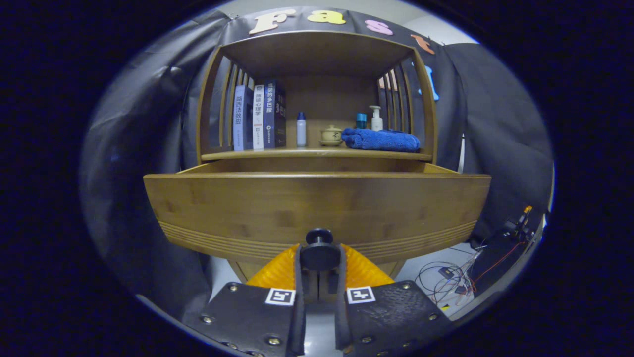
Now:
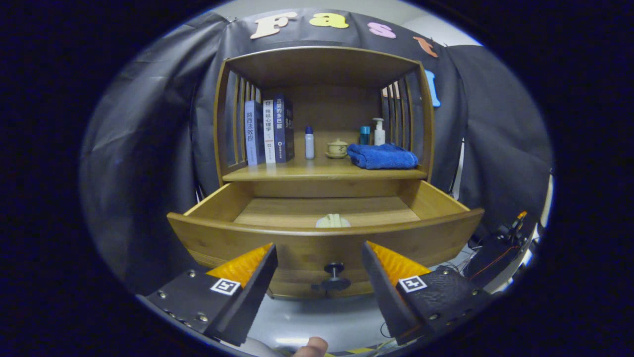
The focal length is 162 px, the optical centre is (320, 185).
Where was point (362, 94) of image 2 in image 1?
[358, 83]
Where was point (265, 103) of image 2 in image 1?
[256, 88]
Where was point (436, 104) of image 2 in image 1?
[435, 97]
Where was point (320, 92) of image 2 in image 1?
[315, 82]
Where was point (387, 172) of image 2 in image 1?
[387, 152]
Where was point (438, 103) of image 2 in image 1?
[436, 96]
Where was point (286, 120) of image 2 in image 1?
[276, 105]
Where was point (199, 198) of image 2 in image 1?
hidden
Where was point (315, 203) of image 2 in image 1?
hidden
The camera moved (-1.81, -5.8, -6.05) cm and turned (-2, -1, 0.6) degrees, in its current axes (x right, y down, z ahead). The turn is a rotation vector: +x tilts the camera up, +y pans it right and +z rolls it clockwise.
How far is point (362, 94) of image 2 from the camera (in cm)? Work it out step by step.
In image 1: (358, 83)
Lens distortion: too large to triangulate
Depth by eye: about 59.6 cm
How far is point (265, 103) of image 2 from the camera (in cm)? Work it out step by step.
In image 1: (256, 88)
Lens distortion: too large to triangulate
Depth by eye: about 45.4 cm
